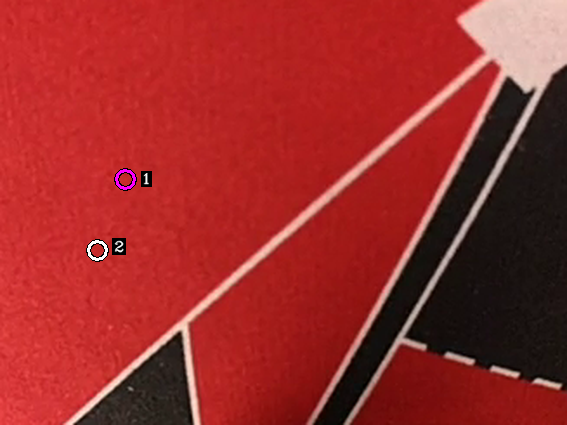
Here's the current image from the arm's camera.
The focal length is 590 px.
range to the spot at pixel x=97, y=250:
7.9 centimetres
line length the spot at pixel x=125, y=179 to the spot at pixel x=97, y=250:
1.2 centimetres
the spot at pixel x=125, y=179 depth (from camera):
7.4 centimetres
